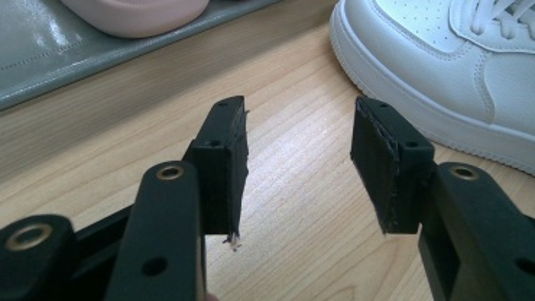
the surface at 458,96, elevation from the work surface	39mm
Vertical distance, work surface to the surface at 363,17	47mm
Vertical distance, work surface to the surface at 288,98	0mm
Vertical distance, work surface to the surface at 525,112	44mm
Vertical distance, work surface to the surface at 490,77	53mm
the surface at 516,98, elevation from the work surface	48mm
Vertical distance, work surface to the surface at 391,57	39mm
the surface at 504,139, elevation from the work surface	25mm
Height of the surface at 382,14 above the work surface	52mm
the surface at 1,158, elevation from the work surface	0mm
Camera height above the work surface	169mm
